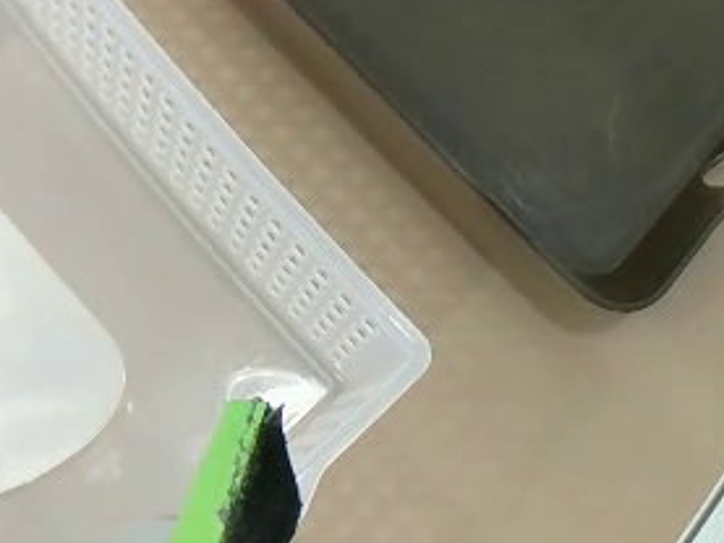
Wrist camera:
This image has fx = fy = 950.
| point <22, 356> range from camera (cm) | 28.8 |
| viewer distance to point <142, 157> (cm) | 38.7 |
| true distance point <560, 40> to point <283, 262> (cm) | 19.4 |
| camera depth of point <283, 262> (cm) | 34.9 |
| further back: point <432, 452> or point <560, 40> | point <560, 40> |
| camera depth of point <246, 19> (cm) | 41.7 |
